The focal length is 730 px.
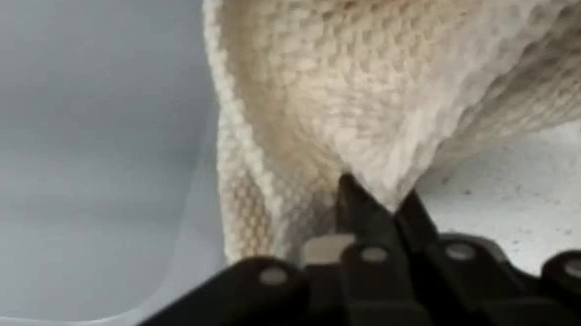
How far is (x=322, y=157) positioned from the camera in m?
0.170

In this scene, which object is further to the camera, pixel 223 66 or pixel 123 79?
pixel 123 79

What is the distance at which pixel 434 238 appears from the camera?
138 mm

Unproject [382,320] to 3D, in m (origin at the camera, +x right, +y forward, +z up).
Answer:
(0.013, 0.103, -0.022)

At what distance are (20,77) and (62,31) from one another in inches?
0.77

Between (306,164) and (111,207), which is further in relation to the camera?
(111,207)

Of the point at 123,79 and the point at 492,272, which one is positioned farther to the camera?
the point at 123,79

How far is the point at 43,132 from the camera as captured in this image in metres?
0.212

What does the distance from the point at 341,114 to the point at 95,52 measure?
75 millimetres

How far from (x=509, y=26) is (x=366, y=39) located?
3.6 cm

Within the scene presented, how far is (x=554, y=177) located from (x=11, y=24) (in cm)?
17.5

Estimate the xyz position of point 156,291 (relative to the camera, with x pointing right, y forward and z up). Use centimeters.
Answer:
(-4.8, 25.8, -4.6)

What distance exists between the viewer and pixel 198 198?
23.2cm

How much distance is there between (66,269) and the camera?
24.8 cm

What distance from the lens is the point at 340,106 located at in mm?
167

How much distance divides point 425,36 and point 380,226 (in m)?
0.048

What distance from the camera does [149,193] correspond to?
23.0 cm

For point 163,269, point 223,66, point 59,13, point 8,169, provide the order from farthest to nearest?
point 163,269 → point 8,169 → point 59,13 → point 223,66

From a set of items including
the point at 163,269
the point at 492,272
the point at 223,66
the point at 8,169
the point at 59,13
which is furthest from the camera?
the point at 163,269

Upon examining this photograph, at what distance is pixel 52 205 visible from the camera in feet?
0.753

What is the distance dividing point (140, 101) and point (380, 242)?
0.100 metres

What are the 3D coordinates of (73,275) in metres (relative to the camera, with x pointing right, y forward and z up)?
(-0.076, 0.251, -0.039)

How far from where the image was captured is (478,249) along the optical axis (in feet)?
0.431
